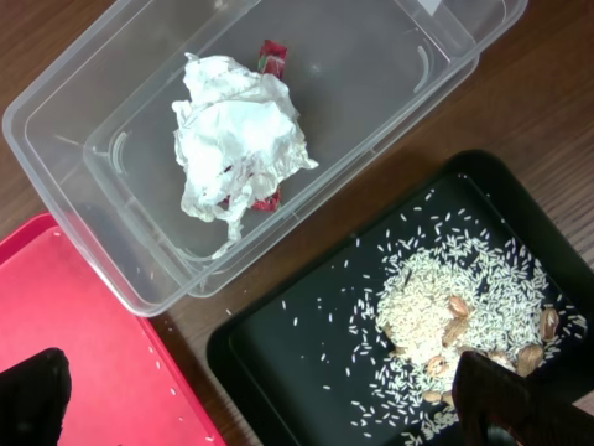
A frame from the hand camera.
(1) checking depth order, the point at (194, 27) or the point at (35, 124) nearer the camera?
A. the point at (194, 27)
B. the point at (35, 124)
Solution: B.
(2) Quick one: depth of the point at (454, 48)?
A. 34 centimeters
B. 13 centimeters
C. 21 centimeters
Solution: A.
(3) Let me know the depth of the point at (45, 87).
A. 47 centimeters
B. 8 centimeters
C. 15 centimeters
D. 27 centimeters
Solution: D.
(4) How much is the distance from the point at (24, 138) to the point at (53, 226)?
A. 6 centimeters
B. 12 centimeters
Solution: B.
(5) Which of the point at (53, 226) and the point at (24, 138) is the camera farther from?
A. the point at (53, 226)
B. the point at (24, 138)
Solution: A.
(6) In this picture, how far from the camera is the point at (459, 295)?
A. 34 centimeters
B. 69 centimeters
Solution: A.
